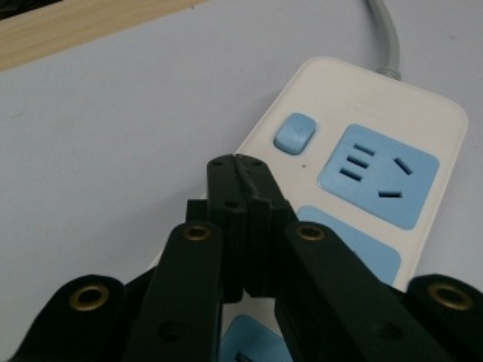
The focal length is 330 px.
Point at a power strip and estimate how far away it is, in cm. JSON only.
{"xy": [375, 119], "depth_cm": 12.7}
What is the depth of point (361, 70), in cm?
14.1
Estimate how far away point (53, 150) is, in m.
0.17
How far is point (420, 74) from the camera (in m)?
0.18
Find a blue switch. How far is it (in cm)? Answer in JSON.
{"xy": [296, 133], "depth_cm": 12.4}
